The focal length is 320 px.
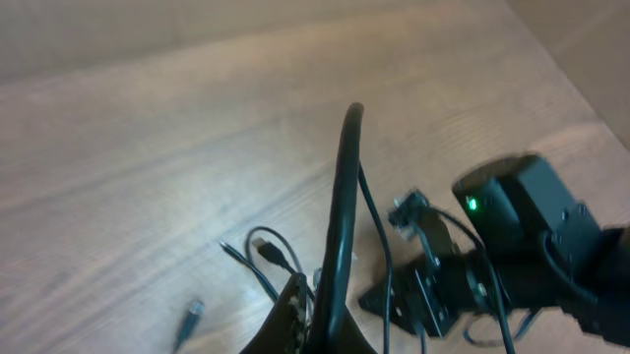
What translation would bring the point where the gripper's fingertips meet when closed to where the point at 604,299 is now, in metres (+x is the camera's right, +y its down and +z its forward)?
(0.179, 0.041, 0.100)

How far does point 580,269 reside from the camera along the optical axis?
0.218m

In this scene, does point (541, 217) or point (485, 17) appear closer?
point (541, 217)

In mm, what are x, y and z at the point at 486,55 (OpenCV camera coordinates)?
(350, -251, 651)

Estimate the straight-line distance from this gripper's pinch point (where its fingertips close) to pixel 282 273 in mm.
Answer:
306

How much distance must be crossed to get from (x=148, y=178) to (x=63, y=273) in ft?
0.422

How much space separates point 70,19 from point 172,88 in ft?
0.421

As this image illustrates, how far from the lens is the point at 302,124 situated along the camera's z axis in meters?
0.472

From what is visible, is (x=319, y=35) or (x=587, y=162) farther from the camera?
(x=587, y=162)

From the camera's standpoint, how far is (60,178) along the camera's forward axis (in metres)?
0.360

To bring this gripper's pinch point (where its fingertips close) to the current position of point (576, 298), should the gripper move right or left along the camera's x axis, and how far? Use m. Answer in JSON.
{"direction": "right", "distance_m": 0.175}

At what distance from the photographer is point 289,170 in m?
0.440

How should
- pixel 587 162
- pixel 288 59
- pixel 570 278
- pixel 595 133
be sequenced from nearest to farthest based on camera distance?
pixel 570 278 < pixel 288 59 < pixel 587 162 < pixel 595 133

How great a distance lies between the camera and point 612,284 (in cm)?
19.5

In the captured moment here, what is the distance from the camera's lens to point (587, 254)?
22.5 cm

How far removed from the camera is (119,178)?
1.238 feet

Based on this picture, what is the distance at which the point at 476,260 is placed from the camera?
283 millimetres

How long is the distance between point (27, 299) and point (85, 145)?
0.570 feet

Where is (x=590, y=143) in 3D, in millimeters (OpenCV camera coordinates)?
(550, -70, 636)

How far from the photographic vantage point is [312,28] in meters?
0.548

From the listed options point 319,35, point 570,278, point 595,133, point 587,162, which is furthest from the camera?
point 595,133

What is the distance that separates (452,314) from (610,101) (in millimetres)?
673

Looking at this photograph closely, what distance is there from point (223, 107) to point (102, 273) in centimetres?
24.9

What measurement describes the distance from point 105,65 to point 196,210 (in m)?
0.237

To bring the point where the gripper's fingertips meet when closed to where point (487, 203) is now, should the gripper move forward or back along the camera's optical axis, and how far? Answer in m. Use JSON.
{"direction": "forward", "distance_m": 0.150}

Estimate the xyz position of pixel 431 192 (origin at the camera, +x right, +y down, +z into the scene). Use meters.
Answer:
(0.177, 0.022, 0.490)
